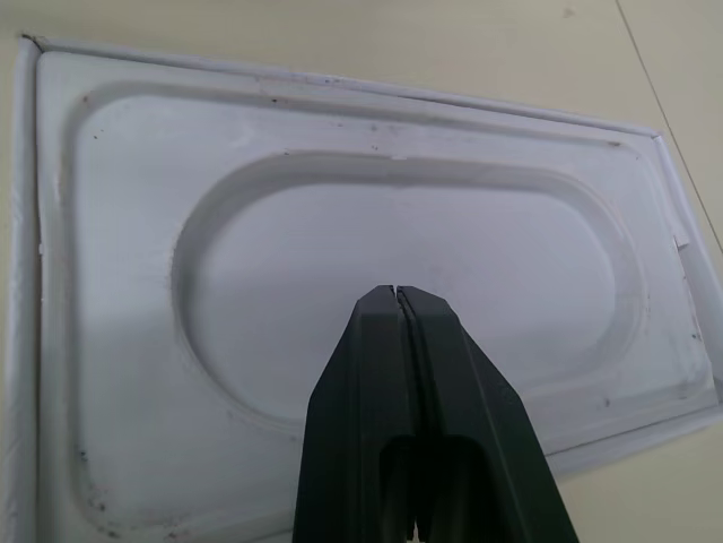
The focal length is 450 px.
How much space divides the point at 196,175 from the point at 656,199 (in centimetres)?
15.3

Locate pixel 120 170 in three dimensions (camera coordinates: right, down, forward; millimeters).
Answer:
(-48, -21, 90)

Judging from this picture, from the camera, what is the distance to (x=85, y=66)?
93 mm

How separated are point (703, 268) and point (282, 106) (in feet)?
0.489

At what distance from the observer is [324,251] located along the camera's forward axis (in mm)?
105

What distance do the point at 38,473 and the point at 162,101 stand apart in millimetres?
75

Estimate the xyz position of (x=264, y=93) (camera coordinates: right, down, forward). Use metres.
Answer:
(-0.022, -0.043, 0.107)

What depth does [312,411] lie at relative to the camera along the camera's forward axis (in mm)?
64

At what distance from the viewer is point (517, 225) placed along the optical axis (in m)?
0.130

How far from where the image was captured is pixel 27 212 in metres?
0.082

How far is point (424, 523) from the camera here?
6.5 cm

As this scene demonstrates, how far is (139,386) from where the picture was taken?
0.080 meters

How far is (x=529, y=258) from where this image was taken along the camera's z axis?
5.04 inches

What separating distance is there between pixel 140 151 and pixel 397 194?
6.1 centimetres

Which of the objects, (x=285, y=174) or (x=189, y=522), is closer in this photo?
(x=189, y=522)

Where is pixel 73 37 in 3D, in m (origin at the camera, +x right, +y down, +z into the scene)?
(-0.061, -0.050, 0.095)

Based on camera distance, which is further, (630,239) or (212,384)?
(630,239)

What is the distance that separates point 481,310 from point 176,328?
2.91 inches

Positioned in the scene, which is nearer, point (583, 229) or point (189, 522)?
point (189, 522)

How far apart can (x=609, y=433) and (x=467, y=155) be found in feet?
0.269

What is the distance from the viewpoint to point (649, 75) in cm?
20.4
